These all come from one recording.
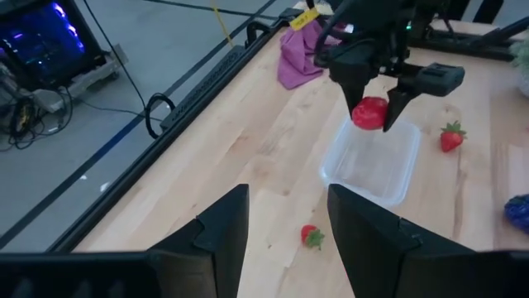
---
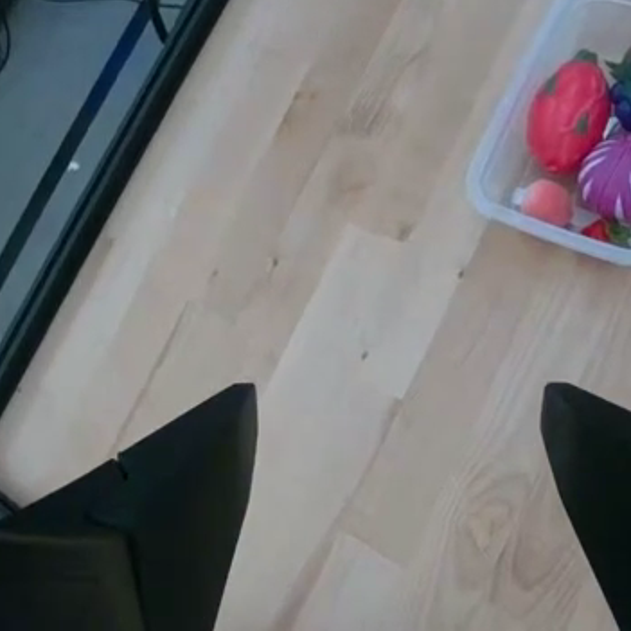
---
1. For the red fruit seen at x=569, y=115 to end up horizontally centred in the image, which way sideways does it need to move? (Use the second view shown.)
left
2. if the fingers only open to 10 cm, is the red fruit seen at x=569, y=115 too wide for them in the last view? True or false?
false
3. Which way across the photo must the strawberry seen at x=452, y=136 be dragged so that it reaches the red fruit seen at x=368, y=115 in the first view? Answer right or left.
left
